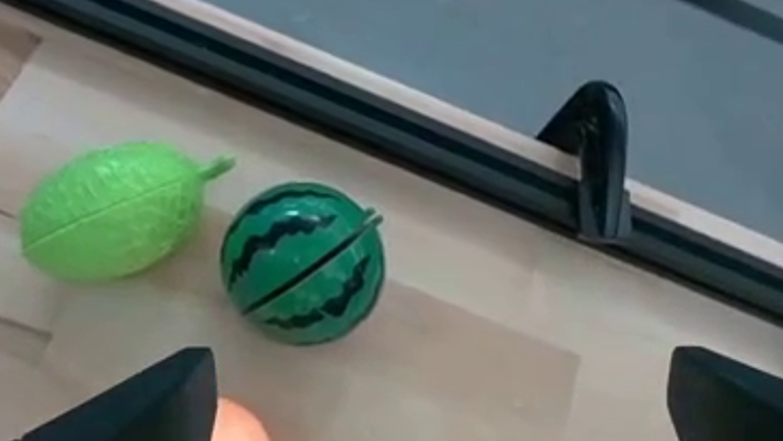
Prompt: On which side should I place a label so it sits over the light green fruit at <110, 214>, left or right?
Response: left

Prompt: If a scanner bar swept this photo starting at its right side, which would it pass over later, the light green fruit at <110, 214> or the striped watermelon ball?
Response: the light green fruit

